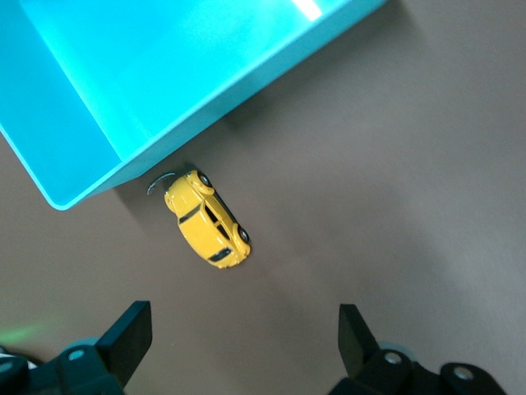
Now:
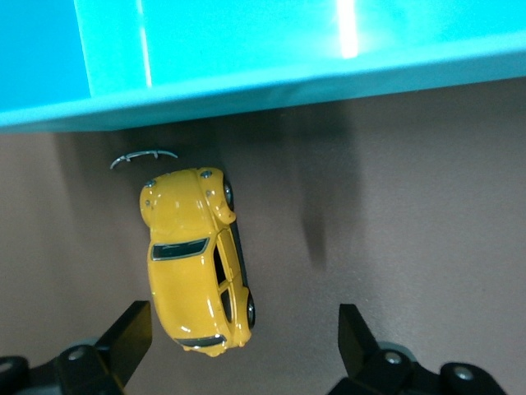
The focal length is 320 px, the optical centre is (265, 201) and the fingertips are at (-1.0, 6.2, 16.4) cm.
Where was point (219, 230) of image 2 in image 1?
[205, 198]
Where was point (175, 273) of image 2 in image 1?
[191, 225]
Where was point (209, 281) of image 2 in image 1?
[207, 222]
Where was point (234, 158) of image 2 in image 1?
[200, 161]
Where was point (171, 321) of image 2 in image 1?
[201, 249]
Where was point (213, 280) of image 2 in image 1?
[209, 221]
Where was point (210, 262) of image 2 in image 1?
[205, 213]
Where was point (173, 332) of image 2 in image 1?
[205, 255]
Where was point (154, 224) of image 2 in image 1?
[175, 209]
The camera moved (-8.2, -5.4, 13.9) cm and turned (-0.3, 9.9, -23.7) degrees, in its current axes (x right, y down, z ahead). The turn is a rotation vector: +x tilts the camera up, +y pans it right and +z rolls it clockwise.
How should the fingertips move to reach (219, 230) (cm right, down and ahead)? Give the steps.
Match in image 1: (205, 198)
Lens distortion: small
With the camera's turn undone = (205, 198) rotated by (0.3, -9.9, 23.7) degrees = (154, 160)
Parallax in y = 160 - 230 = -70 px
Pixels from centre = 160 - 201 = -41 px
Depth = (focal length × move down - pixels from centre × move ahead) / parallax = (320 × (-5.4) - (-41) × 13.9) / (-70) = (-1728 - (-569.9)) / (-70) = -1158.1 / (-70) = 16.5 cm
Right of the camera = (x - centre x) × depth / focal length = (219 - 265) × 16.5 / 320 = -2.4 cm
Down from the camera = (y - centre y) × depth / focal length = (230 - 201) × 16.5 / 320 = 1.5 cm
From the fingertips = (right, down, depth) - fingertips = (-2.4, 1.5, 16.5) - (-1.0, 6.2, 16.4) = (-1.4, -4.7, 0.1) cm
Would the fingertips close on that exact spot? no
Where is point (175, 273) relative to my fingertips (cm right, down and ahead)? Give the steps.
Match in image 1: (191, 225)
Lens distortion: small
With the camera's turn undone = (191, 225) rotated by (0.3, -9.9, 23.7) degrees = (128, 179)
Parallax in y = 179 - 273 = -94 px
Pixels from centre = 179 - 201 = -22 px
Depth = (focal length × move down - pixels from centre × move ahead) / parallax = (320 × (-5.4) - (-22) × 13.9) / (-94) = (-1728 - (-305.8)) / (-94) = -1422.2 / (-94) = 15.1 cm
Right of the camera = (x - centre x) × depth / focal length = (175 - 265) × 15.1 / 320 = -4.2 cm
Down from the camera = (y - centre y) × depth / focal length = (273 - 201) × 15.1 / 320 = 3.4 cm
From the fingertips = (right, down, depth) - fingertips = (-4.2, 3.4, 15.1) - (-1.0, 6.2, 16.4) = (-3.2, -2.8, -1.3) cm
Would the fingertips close on that exact spot? no
